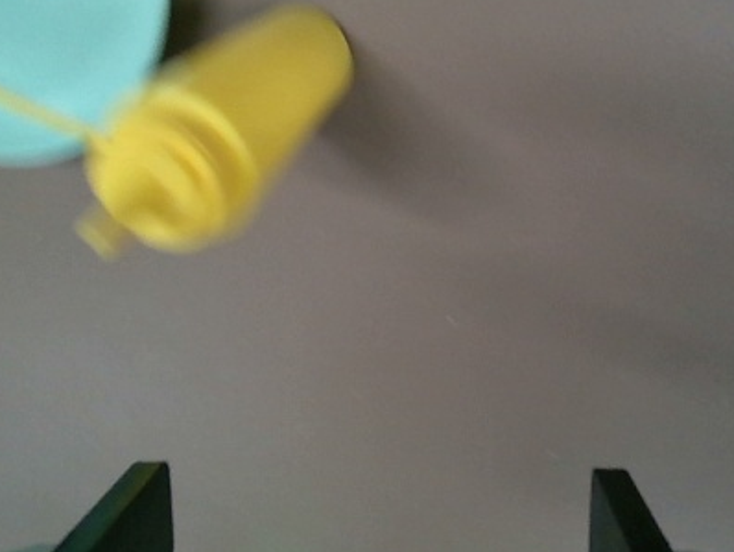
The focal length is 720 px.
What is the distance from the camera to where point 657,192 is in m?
0.325

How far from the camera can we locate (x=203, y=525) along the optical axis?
51.7cm

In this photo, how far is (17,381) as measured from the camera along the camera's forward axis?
0.482 metres

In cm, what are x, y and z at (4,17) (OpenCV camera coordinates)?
(-17.2, -12.4, 34.7)

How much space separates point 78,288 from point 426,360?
20.7 cm

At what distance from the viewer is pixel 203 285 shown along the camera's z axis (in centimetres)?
41.1

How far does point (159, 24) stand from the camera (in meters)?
0.311

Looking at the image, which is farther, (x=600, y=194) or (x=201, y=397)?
(x=201, y=397)

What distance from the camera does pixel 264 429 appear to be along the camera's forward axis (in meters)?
0.458

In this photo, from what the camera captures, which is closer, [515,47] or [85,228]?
[515,47]

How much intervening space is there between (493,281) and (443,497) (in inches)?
6.40

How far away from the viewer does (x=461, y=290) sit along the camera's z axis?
14.76 inches

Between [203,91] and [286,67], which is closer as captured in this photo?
[203,91]

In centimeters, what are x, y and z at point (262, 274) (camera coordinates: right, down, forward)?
(-5.6, -0.2, 39.8)

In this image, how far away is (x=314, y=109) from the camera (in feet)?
0.901

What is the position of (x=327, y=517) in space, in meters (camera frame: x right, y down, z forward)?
(-0.025, 0.159, 0.488)

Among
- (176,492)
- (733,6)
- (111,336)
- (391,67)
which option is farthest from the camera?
(176,492)

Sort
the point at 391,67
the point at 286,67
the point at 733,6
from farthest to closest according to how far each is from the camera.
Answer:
the point at 391,67, the point at 733,6, the point at 286,67

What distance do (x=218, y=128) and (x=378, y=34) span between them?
14.0 centimetres

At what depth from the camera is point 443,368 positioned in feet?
1.324

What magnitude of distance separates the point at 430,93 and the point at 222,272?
6.20 inches

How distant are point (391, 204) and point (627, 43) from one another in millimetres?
135

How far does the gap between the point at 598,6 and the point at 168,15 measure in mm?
196
